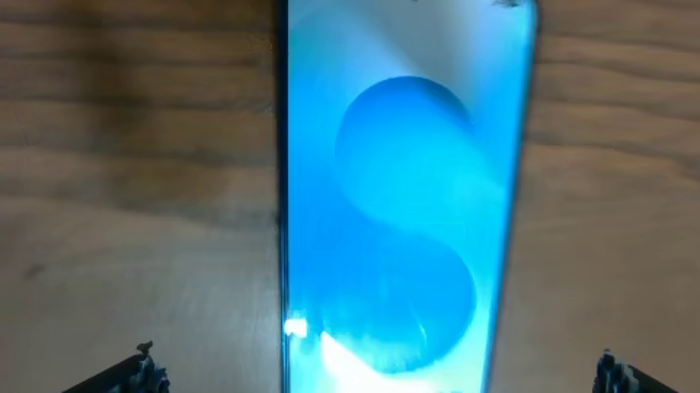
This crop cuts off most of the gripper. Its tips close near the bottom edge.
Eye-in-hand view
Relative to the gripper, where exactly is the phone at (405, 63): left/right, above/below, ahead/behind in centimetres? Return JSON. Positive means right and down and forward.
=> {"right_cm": 0.6, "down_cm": -5.4, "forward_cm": 6.7}
